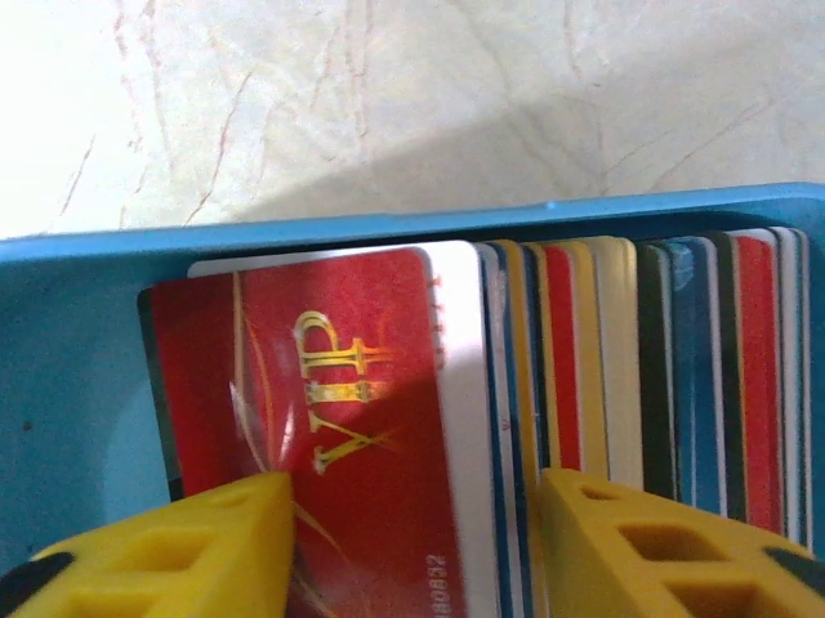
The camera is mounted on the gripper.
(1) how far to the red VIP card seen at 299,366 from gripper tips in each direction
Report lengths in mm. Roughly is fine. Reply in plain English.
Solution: 19 mm to the left, 27 mm up and 3 mm forward from the fingertips.
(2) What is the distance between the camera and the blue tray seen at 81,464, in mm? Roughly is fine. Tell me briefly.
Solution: About 103 mm from the camera.
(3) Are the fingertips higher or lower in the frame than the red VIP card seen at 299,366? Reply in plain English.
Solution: The fingertips are lower in the frame.
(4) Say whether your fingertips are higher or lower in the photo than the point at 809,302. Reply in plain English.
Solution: The fingertips are lower in the photo.
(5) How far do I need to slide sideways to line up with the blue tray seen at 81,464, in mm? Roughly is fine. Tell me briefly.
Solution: I'd say 68 mm to the left.
